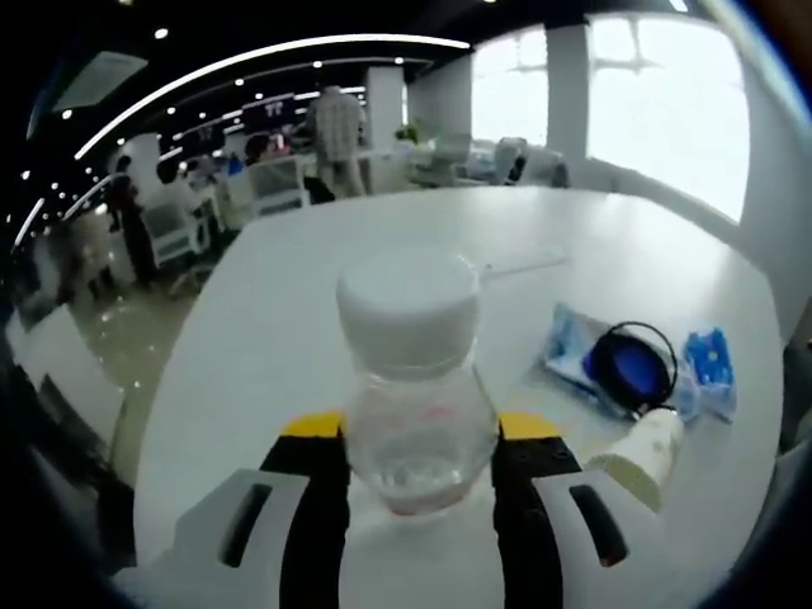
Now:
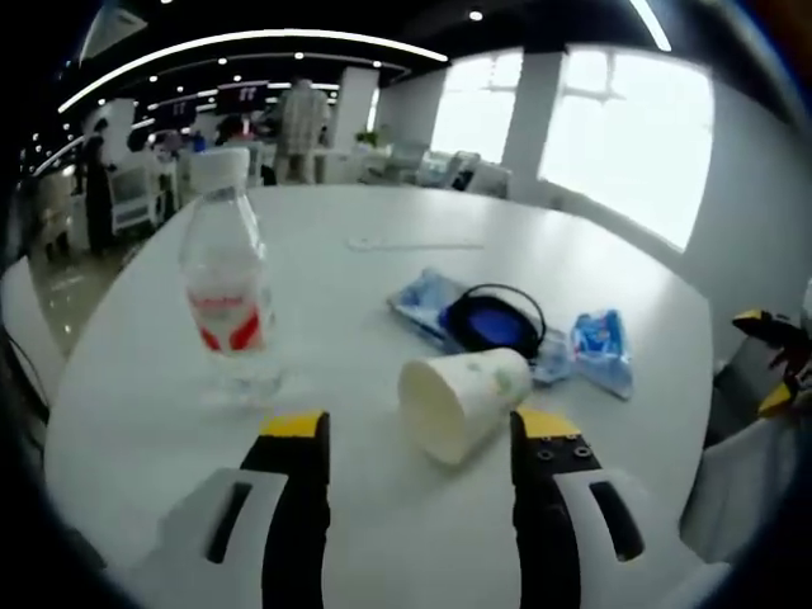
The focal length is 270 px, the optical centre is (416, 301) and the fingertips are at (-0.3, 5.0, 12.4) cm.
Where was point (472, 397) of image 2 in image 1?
[663, 479]
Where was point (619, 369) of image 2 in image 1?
[730, 395]
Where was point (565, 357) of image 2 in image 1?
[692, 392]
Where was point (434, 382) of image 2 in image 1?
[635, 476]
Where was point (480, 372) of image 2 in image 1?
[663, 450]
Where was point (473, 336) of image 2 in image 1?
[625, 389]
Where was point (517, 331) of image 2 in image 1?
[656, 374]
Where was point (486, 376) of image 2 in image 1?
[667, 452]
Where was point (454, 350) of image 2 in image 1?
[611, 409]
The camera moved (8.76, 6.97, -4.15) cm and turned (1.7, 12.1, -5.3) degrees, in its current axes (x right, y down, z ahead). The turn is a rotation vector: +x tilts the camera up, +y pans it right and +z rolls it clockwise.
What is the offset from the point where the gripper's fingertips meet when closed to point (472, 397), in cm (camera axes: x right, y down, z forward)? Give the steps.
Same point in image 1: (663, 479)
Lens distortion: too large to triangulate
Estimated depth ≈ 14.7 cm
Right of the camera ≈ 3.3 cm
Down from the camera ≈ 5.5 cm
Offset = (right, down, depth) - fingertips = (3.3, 5.5, 14.7) - (-0.3, 5.0, 12.4) = (3.6, 0.5, 2.3) cm
Between the fingers? no
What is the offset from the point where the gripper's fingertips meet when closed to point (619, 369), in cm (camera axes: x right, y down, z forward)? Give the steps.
Same point in image 1: (730, 395)
Lens distortion: too large to triangulate
Estimated depth ≈ 23.3 cm
Right of the camera ≈ 23.0 cm
Down from the camera ≈ 7.7 cm
Offset = (right, down, depth) - fingertips = (23.0, 7.7, 23.3) - (-0.3, 5.0, 12.4) = (23.3, 2.7, 10.9) cm
Between the fingers? no
